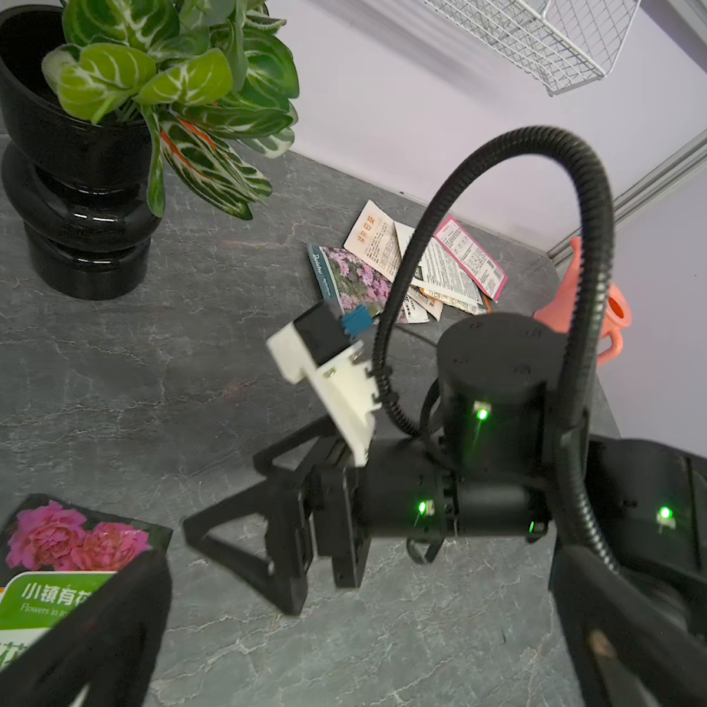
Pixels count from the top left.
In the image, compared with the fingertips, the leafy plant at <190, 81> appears higher.
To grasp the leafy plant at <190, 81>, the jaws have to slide left.
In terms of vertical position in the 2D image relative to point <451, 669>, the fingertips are further up.
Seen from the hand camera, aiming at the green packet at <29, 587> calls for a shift down.
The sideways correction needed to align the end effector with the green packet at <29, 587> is 21.1 centimeters left.
